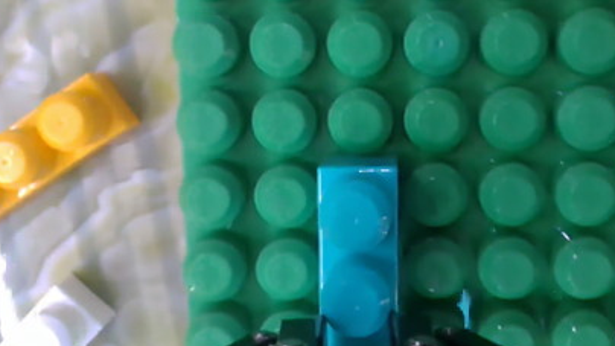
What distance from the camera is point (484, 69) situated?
27.9 centimetres

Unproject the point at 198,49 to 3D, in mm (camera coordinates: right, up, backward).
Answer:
(-45, 51, -286)

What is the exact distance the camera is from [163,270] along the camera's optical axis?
36.7cm

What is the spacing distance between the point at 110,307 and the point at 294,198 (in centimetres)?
14.2

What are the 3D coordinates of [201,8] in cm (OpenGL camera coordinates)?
(-4.4, 6.9, -29.1)

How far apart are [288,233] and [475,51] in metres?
0.11

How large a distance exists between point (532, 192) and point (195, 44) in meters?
0.15

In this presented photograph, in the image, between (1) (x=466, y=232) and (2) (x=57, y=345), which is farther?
(2) (x=57, y=345)

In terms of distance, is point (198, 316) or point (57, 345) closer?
point (198, 316)

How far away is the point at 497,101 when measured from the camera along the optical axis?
0.28 metres

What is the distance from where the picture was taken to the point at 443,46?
272 millimetres

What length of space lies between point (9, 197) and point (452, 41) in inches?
8.76

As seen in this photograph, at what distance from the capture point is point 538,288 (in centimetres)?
29.0

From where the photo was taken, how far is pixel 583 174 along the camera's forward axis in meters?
0.28

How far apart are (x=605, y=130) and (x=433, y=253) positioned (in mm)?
87

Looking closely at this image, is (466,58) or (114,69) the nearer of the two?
(466,58)

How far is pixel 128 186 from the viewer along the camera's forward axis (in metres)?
0.36

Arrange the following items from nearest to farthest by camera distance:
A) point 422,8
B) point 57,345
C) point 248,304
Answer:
point 422,8 → point 248,304 → point 57,345

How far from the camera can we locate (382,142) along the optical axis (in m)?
0.28

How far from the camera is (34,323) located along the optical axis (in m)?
0.34

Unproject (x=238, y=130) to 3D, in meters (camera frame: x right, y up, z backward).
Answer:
(-0.029, 0.018, -0.290)

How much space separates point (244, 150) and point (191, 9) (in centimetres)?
6.3

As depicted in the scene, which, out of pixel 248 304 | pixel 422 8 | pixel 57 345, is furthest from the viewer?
pixel 57 345
